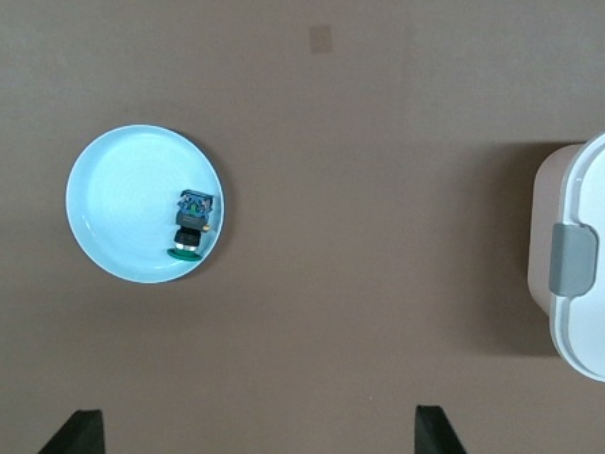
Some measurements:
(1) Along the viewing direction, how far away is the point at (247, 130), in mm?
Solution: Roughly 600 millimetres.
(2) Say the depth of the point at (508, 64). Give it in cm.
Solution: Depth: 57.8 centimetres.
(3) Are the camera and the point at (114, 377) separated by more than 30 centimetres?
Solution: Yes
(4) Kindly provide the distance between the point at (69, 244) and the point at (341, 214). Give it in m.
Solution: Estimated: 0.329 metres.
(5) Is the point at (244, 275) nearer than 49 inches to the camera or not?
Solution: Yes
